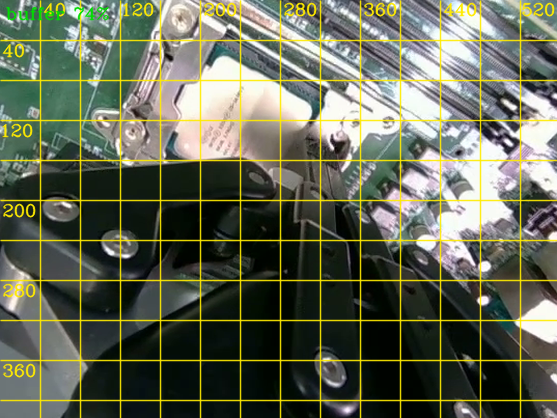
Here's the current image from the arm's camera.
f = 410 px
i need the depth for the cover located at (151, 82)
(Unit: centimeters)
14.4 centimeters
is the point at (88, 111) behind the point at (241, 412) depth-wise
yes
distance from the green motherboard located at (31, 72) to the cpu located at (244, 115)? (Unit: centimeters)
8.1 centimeters
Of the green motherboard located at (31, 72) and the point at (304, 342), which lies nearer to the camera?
the point at (304, 342)
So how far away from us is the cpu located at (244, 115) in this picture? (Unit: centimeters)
14.7 centimeters
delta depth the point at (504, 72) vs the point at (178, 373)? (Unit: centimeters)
7.9 centimeters
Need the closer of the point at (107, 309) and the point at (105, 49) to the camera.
the point at (107, 309)
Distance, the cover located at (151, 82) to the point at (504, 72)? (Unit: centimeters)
12.4 centimeters
